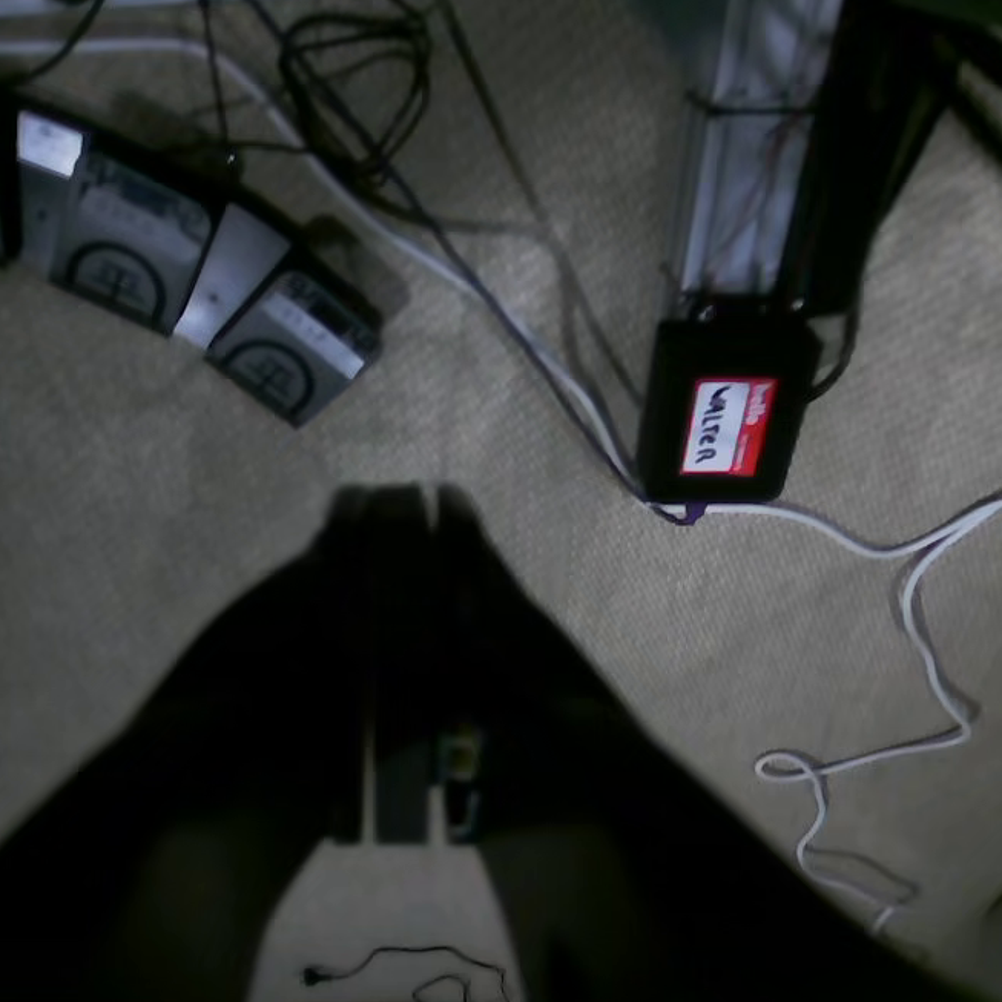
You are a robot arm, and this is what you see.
width of the red-white label near 725,418 in scene: 5 centimetres
